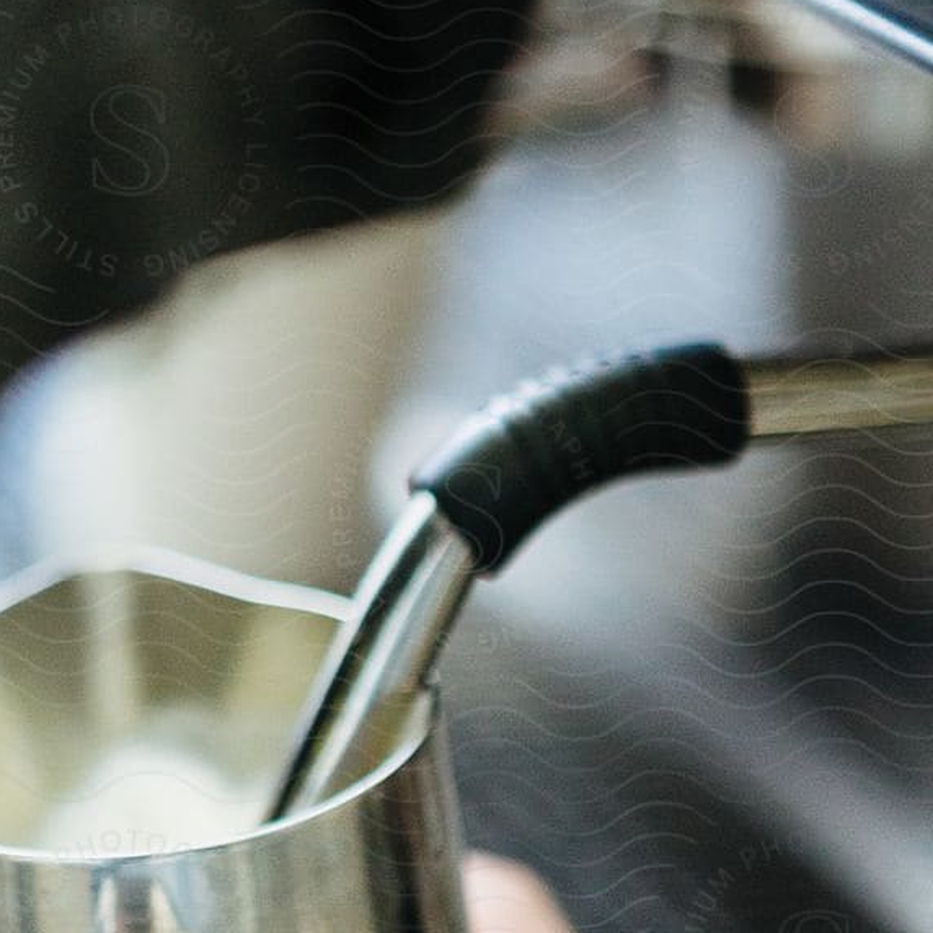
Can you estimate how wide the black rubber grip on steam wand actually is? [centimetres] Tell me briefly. Just about 1.5cm.
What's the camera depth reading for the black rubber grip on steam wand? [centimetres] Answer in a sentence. I'd say 48.8cm.
